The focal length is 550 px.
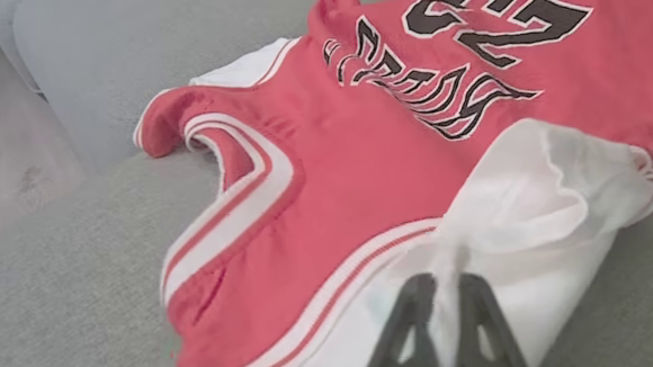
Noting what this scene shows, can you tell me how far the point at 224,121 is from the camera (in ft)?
0.996

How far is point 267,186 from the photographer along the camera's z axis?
0.244 m

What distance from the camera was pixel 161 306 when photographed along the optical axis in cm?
22.4

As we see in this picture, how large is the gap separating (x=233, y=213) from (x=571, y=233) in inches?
5.49

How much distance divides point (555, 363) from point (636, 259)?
50 millimetres

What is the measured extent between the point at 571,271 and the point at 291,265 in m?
0.103

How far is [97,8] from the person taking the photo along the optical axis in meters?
0.912

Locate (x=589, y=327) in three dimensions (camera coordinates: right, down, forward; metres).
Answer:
(0.079, 0.043, 0.152)

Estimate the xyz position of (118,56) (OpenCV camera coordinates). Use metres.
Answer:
(-0.225, -0.138, 0.688)

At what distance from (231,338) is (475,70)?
0.566 feet

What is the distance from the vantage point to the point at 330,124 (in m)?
0.276

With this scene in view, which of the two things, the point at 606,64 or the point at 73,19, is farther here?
the point at 73,19

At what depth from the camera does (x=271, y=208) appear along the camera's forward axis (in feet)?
0.753

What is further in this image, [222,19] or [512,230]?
[222,19]

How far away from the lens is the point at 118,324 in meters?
0.224

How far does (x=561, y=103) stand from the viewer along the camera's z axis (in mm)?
239

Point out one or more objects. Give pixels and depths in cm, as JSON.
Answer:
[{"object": "garment", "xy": [399, 143], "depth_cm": 23.3}]

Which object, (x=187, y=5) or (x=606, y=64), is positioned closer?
(x=606, y=64)
